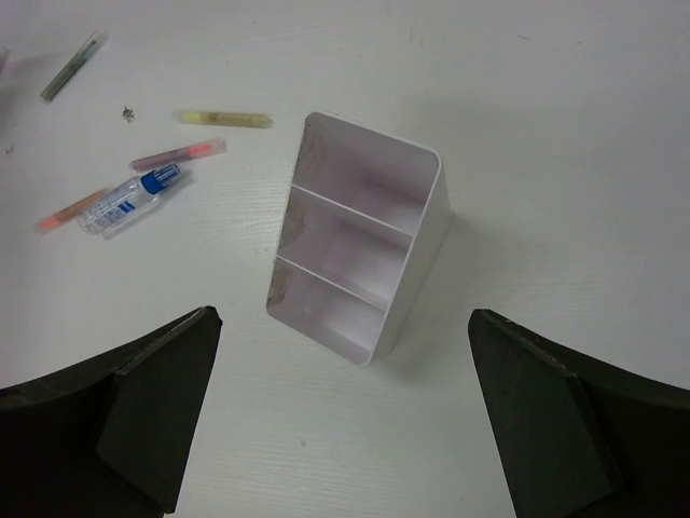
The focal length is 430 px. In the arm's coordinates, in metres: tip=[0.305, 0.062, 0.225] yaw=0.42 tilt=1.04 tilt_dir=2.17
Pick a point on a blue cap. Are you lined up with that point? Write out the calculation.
Blue cap: at (159, 178)
Going straight down, the gripper lands at: (424, 322)
Offset right in the picture: about -0.268 m
Offset up in the picture: about 0.151 m
Picture right, in the arm's axes = (cos(yaw), sin(yaw)) = (cos(0.42), sin(0.42)) = (0.913, 0.408)
Picture up, in the arm's axes = (-sin(yaw), cos(yaw)) = (-0.408, 0.913)
Move = offset right * picture right + offset up * picture up = -0.268 * (0.913, 0.408) + 0.151 * (-0.408, 0.913) = (-0.306, 0.029) m
Goal = tip + move = (0.305, 0.062) + (-0.306, 0.029) = (-0.001, 0.091) m
Length of the move = sqrt((-0.306)^2 + 0.029^2) = 0.307 m
Lined up (within 0.02 m)? 0.307 >= 0.02, so no
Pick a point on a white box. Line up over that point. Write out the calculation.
White box: at (348, 173)
Going straight down, the gripper lands at: (424, 322)
Offset right in the picture: about -0.052 m
Offset up in the picture: about 0.122 m
Picture right, in the arm's axes = (cos(yaw), sin(yaw)) = (cos(0.42), sin(0.42)) = (0.913, 0.408)
Picture up, in the arm's axes = (-sin(yaw), cos(yaw)) = (-0.408, 0.913)
Move = offset right * picture right + offset up * picture up = -0.052 * (0.913, 0.408) + 0.122 * (-0.408, 0.913) = (-0.097, 0.090) m
Goal = tip + move = (0.305, 0.062) + (-0.097, 0.090) = (0.208, 0.152) m
Length of the move = sqrt((-0.097)^2 + 0.090^2) = 0.132 m
Already lined up (within 0.02 m)? 0.132 >= 0.02, so no
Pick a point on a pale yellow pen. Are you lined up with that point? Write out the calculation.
Pale yellow pen: at (188, 118)
Going straight down, the gripper lands at: (424, 322)
Offset right in the picture: about -0.249 m
Offset up in the picture: about 0.224 m
Picture right, in the arm's axes = (cos(yaw), sin(yaw)) = (cos(0.42), sin(0.42)) = (0.913, 0.408)
Picture up, in the arm's axes = (-sin(yaw), cos(yaw)) = (-0.408, 0.913)
Move = offset right * picture right + offset up * picture up = -0.249 * (0.913, 0.408) + 0.224 * (-0.408, 0.913) = (-0.319, 0.103) m
Goal = tip + move = (0.305, 0.062) + (-0.319, 0.103) = (-0.014, 0.165) m
Length of the move = sqrt((-0.319)^2 + 0.103^2) = 0.335 m
Lined up (within 0.02 m)? 0.335 >= 0.02, so no
